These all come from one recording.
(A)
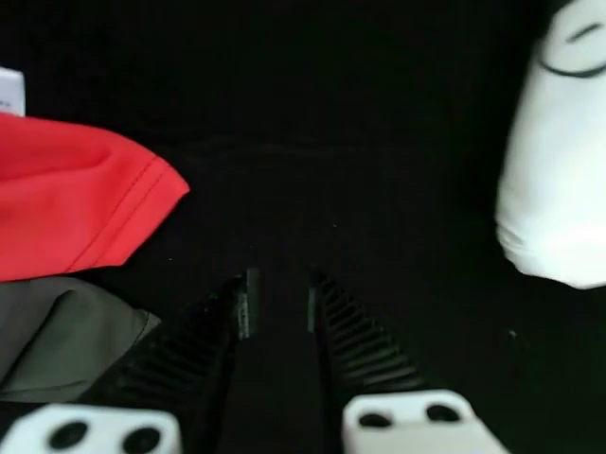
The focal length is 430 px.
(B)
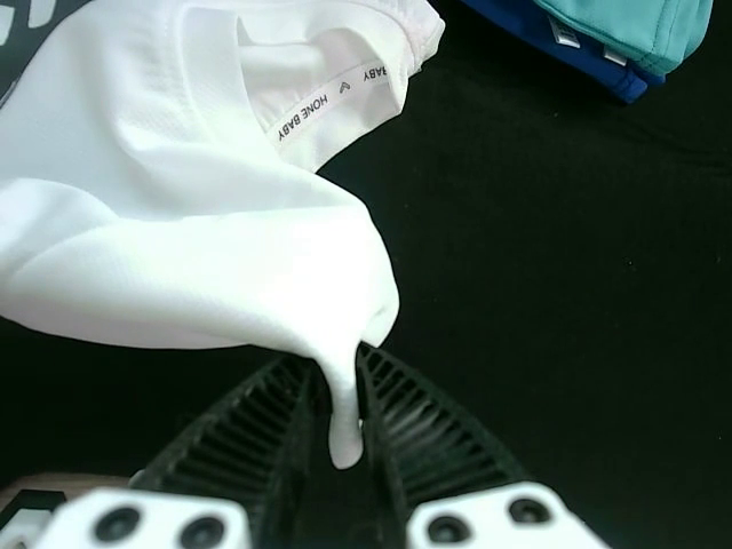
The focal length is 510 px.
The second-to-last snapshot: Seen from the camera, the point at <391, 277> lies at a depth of 8 inches.
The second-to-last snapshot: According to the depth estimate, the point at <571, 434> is 9 inches from the camera.
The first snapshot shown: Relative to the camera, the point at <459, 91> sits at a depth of 8 inches.
